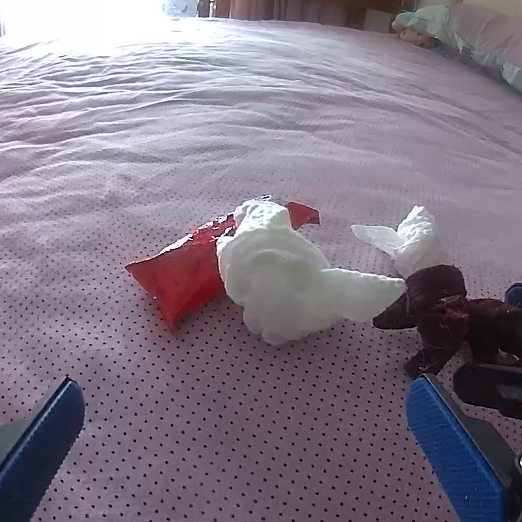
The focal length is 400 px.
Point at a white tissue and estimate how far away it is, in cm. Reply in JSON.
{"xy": [274, 271], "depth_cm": 16.1}
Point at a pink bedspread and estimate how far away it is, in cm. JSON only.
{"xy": [245, 510], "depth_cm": 12.5}
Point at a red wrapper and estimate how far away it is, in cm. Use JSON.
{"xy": [183, 277], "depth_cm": 18.7}
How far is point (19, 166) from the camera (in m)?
0.299
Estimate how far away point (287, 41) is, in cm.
85.6
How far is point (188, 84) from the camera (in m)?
0.483
